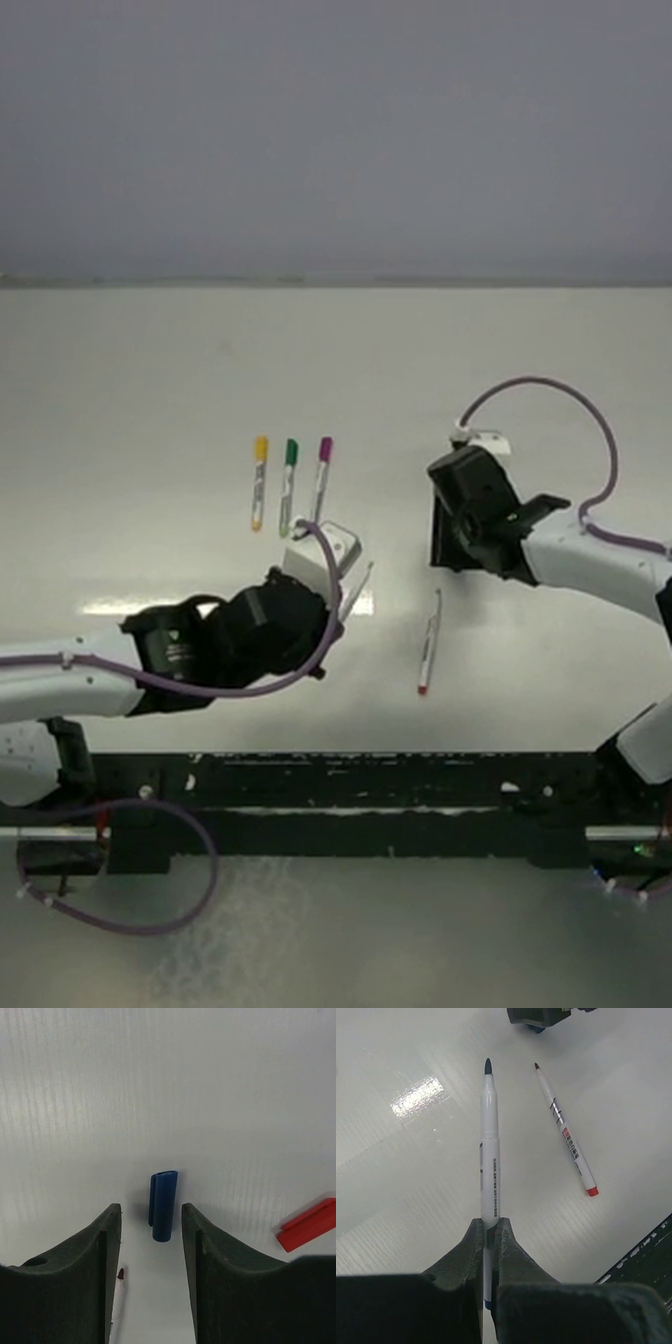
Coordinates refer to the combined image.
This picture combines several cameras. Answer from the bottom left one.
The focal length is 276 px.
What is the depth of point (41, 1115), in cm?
15.2
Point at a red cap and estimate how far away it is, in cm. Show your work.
Location: (316, 1224)
Opposite edges: (307, 1208), (321, 1234)
Size in pixels = √((321 - 307)² + (1234 - 1208)²) = 30 px
True size ≈ 1.5 cm
Depth = focal length × true size / size in pixels = 276 × 1.5 / 30 = 13.8 cm
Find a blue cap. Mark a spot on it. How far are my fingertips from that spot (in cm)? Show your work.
Where the fingertips would meet: pixel (150, 1209), depth ≈ 15.0 cm
Blue cap: pixel (162, 1205), depth ≈ 15.3 cm
Ahead = object depth - fingertip depth = 15.3 - 15.0 = 0.3 cm
Right of the fingertips ≈ 0.6 cm
Down from the fingertips ≈ -0.1 cm
Total distance = √(ahead² + right² + down²) = √(0.3² + 0.6² + (-0.1)²) = 0.7 cm
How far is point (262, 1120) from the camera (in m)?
0.144
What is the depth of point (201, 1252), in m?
0.086
